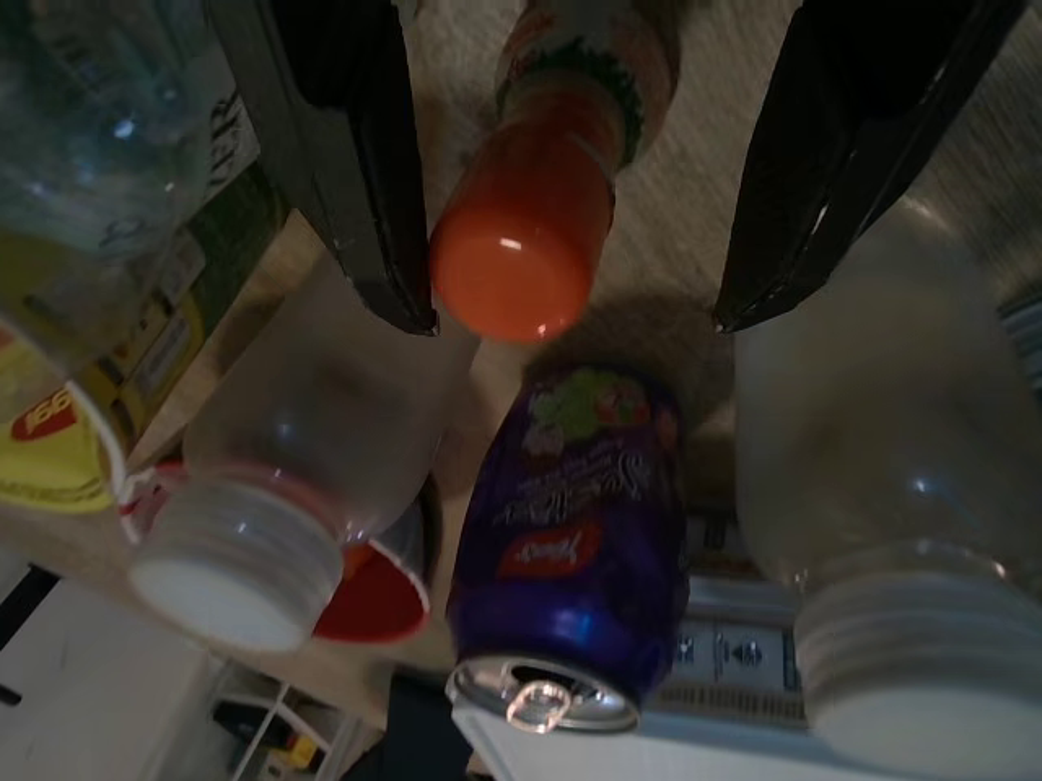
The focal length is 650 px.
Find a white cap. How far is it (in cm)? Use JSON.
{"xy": [236, 565], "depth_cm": 11.7}
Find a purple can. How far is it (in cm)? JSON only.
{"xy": [570, 581], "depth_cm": 15.4}
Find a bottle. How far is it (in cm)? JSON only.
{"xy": [891, 427], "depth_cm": 11.4}
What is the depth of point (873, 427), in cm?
11.6
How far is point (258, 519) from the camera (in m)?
0.122
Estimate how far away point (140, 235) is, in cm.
9.9
